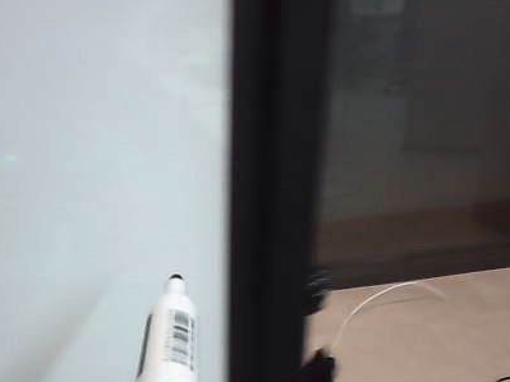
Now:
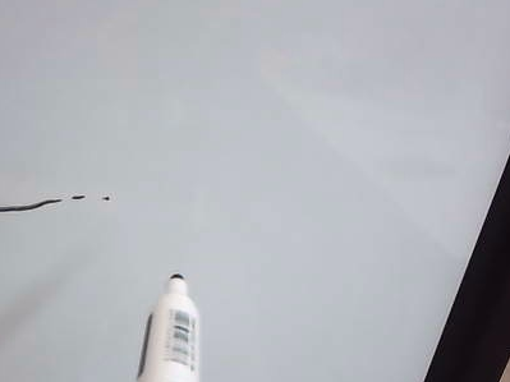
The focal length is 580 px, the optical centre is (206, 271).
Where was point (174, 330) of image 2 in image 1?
moved
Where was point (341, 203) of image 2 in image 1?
[42, 294]
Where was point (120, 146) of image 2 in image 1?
out of view
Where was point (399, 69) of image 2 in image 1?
[44, 132]
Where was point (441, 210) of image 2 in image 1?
[164, 274]
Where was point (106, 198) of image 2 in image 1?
out of view
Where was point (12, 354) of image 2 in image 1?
out of view
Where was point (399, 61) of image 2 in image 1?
[40, 123]
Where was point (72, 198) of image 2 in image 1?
out of view
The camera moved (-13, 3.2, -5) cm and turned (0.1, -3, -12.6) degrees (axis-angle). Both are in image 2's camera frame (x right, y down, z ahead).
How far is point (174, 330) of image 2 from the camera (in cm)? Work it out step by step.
Match in image 1: it moved, so can't triangulate
Depth ≈ 14.2 cm
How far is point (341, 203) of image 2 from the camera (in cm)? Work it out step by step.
Match in image 1: (42, 294)
Lens distortion: small
Without the rotation = (42, 294) rotated by (-0.1, 3, 12.6) degrees = (73, 262)
Shift in x = 73 - 341 = -268 px
Pixels from centre = 73 - 206 = -133 px
Depth = (focal length × move right - pixels from centre × move ahead) / shift = (580 × (-13) - (-133) × (-5)) / (-268) = (-7540 - 665) / (-268) = -8205 / (-268) = 30.6 cm
